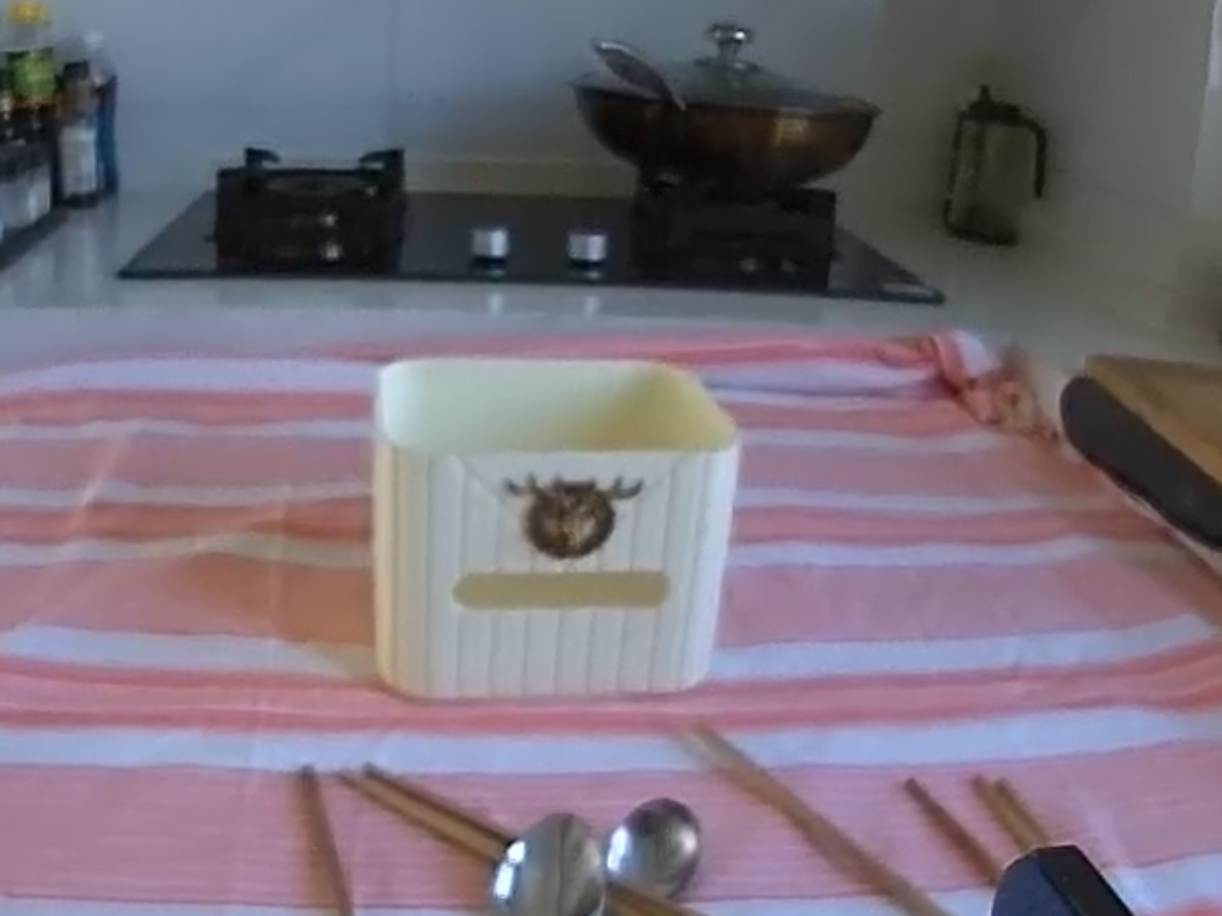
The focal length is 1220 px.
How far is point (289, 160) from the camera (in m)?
1.455
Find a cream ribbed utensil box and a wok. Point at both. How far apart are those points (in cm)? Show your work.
Cream ribbed utensil box: at (555, 506), depth ≈ 51.7 cm
Wok: at (719, 123), depth ≈ 106.9 cm
Offset in the image plane ≈ 40.1 cm
Depth offset = 106.9 - 51.7 = 55.2 cm
Total distance = √(offset in the image plane² + depth offset²) = √(40.1² + 55.2²) = 68.2 cm
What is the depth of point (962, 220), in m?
1.394
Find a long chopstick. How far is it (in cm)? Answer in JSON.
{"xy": [324, 843], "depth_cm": 46.0}
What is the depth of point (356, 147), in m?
1.455
